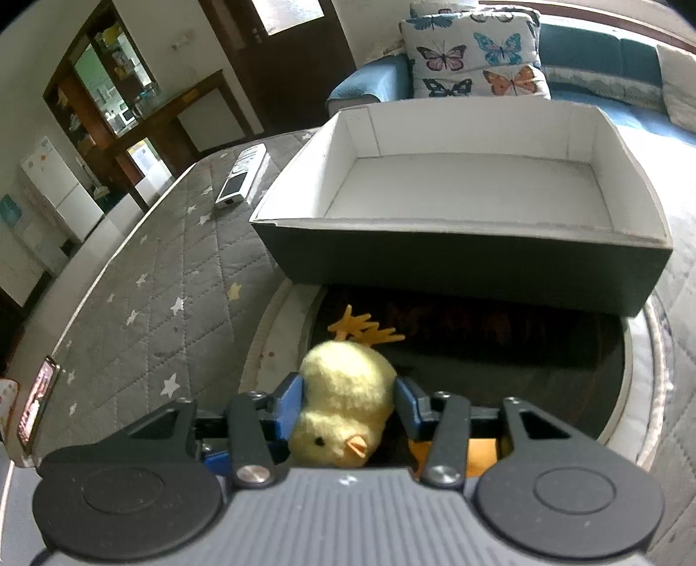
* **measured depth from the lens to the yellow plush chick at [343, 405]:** 133 millimeters
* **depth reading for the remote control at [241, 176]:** 426 millimeters
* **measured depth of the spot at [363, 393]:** 133 millimeters
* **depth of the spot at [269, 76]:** 1958 millimeters
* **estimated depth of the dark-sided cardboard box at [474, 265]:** 178 millimeters
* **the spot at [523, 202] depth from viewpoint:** 240 millimeters
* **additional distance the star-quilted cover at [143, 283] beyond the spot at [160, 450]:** 318 millimeters
